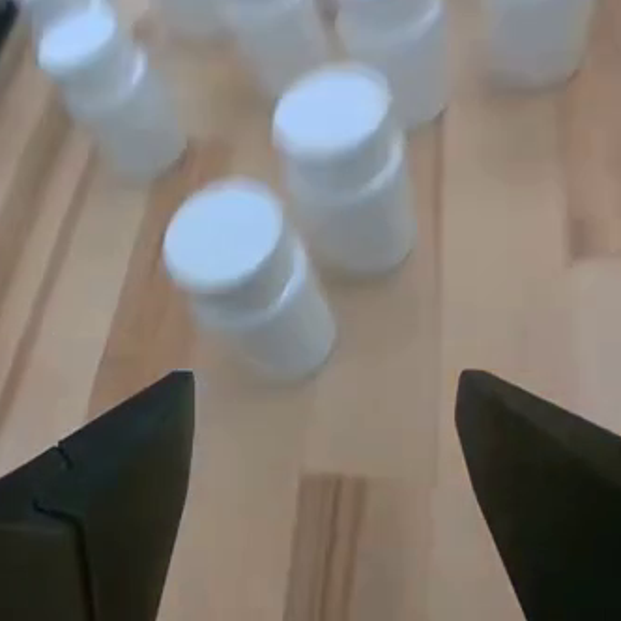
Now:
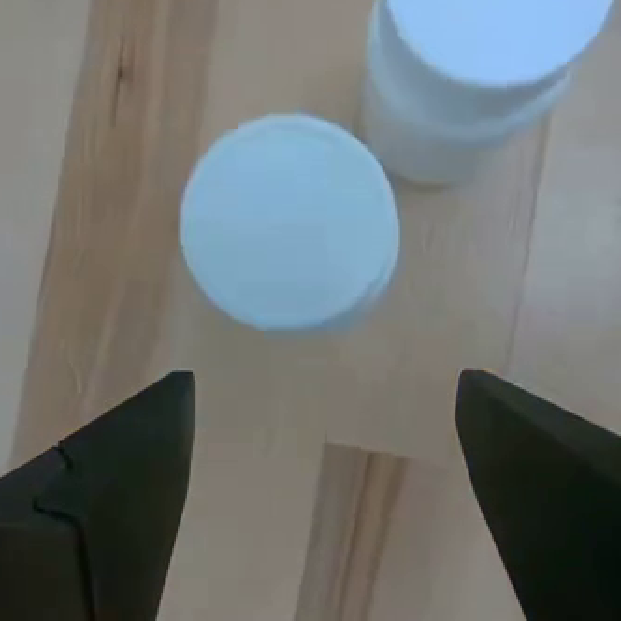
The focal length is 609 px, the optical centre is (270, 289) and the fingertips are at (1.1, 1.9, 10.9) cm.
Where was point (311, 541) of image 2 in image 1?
[292, 559]
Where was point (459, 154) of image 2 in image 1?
[357, 224]
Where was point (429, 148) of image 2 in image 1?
[336, 225]
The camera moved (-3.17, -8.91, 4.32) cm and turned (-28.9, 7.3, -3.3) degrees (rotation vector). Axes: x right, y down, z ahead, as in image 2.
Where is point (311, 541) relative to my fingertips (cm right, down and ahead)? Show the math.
In image 1: (292, 559)
Lens distortion: small
Without the rotation = (292, 559) rotated by (28.9, -7.3, 3.3) degrees = (208, 235)
Disparity in y = 235 - 541 = -306 px
Pixels from centre = 235 - 289 = -54 px
Depth = (focal length · move down - pixels from centre · move ahead) / disparity = (609 · (-8.91) - (-54) · 4.32) / (-306) = (-5426.19 - (-233.28)) / (-306) = -5192.91 / (-306) = 17.0 cm
Right of the camera = (x - centre x) · depth / focal length = (311 - 270) · 17.0 / 609 = 1.1 cm
Down from the camera = (y - centre y) · depth / focal length = (541 - 289) · 17.0 / 609 = 7.0 cm
From the fingertips = (right, down, depth) - fingertips = (1.1, 7.0, 17.0) - (1.1, 1.9, 10.9) = (0.0, 5.1, 6.1) cm
Would closing now pinch that exact spot? no
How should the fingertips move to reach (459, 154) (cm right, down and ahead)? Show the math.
In image 1: (357, 224)
Lens distortion: small
Without the rotation = (357, 224) rotated by (28.9, -7.3, 3.3) degrees = (301, -130)
Disparity in y = -130 - 154 = -284 px
Pixels from centre = -130 - 289 = -419 px
Depth = (focal length · move down - pixels from centre · move ahead) / disparity = (609 · (-8.91) - (-419) · 4.32) / (-284) = (-5426.19 - (-1810.08)) / (-284) = -3616.11 / (-284) = 12.7 cm
Right of the camera = (x - centre x) · depth / focal length = (459 - 270) · 12.7 / 609 = 3.9 cm
Down from the camera = (y - centre y) · depth / focal length = (154 - 289) · 12.7 / 609 = -2.8 cm
From the fingertips = (right, down, depth) - fingertips = (3.9, -2.8, 12.7) - (1.1, 1.9, 10.9) = (2.8, -4.7, 1.8) cm
Would closing now pinch that exact spot? no
